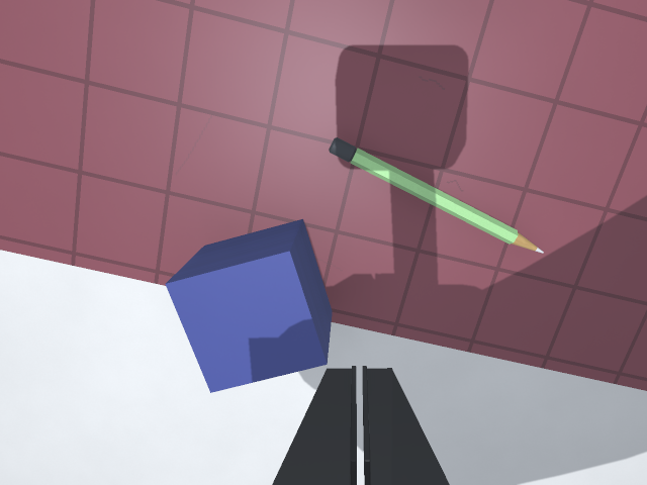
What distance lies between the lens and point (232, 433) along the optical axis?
0.876ft

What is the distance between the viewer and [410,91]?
8.22 inches

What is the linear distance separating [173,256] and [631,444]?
0.267 m

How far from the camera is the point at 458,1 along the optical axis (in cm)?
19.7

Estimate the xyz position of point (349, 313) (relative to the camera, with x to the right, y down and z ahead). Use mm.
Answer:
(13, 36, 241)

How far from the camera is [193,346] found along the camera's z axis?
195mm

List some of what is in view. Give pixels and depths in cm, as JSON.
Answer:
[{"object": "pencil", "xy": [429, 194], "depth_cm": 21.4}, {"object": "cube", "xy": [254, 306], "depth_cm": 18.8}]

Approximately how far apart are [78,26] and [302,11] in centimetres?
9.6

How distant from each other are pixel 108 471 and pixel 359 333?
167mm

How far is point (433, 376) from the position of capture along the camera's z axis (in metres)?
0.249

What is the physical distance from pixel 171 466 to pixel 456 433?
0.531 feet

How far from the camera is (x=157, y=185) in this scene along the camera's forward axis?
8.99 inches

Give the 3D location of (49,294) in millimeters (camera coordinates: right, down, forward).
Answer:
(-137, 26, 248)

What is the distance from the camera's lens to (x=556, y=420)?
25.3 cm

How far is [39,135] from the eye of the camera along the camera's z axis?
0.738ft
